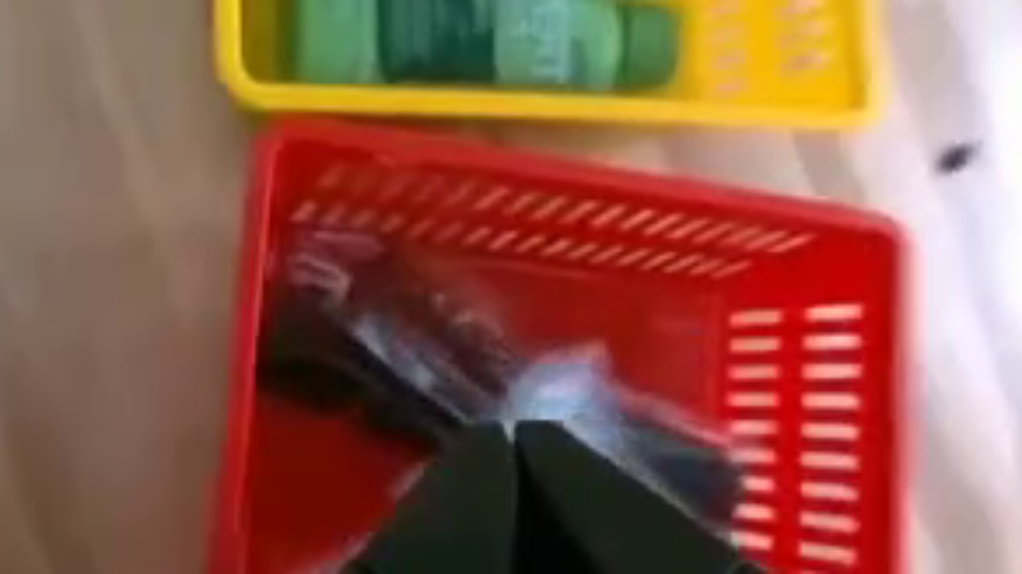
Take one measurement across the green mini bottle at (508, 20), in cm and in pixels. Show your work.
Real size: about 9.3 cm
Edge pixels: (292, 15), (677, 25)
Apparent size = sqrt((677 - 292)^2 + (25 - 15)^2) = 385 px
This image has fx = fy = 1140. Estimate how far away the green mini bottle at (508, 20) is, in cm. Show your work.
Depth = focal length * real size / apparent size = 1140 * 9.3 / 385 = 27.5 cm
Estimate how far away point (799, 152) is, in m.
0.323
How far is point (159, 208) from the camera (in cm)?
26.2
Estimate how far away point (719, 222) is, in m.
0.255
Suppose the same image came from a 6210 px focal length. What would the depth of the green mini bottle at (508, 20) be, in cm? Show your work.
Depth = focal length * real size / apparent size = 6210 * 9.3 / 385 = 150.0 cm
